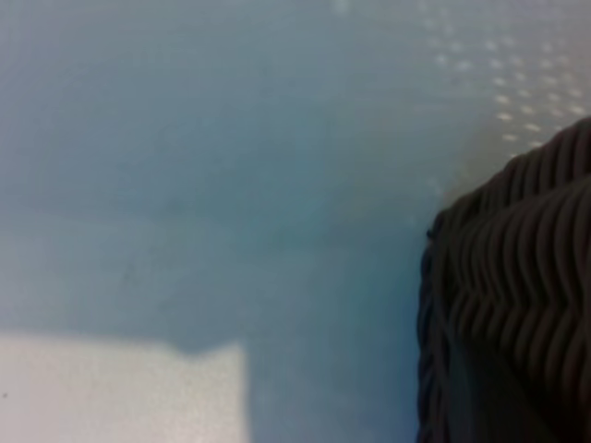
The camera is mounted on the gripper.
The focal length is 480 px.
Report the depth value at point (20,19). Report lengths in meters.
approx. 0.096 m

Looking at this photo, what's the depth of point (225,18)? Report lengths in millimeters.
approx. 110 mm

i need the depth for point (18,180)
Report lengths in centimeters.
approx. 9.9 cm

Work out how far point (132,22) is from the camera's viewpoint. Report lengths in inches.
approx. 4.1 in

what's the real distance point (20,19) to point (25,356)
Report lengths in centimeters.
approx. 7.0 cm

